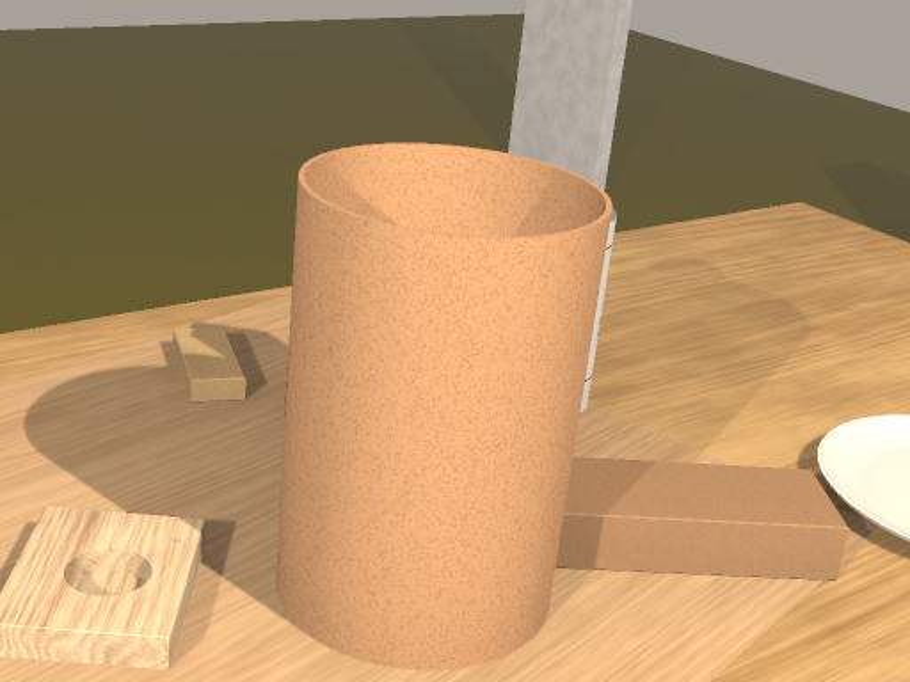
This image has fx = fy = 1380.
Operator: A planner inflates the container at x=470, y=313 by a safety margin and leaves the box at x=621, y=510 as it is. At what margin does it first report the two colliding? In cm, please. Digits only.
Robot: 0.5
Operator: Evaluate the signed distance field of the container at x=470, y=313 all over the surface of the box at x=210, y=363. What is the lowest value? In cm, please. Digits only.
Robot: 14.8
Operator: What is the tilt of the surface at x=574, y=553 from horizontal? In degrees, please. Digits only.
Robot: 90
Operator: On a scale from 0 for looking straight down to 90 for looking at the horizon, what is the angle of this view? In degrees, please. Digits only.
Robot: 67
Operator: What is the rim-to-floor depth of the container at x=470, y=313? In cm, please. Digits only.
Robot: 19.6
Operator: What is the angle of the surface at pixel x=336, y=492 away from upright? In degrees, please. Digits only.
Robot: 0
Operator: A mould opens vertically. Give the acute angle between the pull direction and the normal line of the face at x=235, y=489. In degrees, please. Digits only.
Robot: 0
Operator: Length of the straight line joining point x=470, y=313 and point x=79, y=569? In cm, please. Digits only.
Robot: 23.2
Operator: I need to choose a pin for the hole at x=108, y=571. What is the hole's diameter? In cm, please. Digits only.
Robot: 3.9
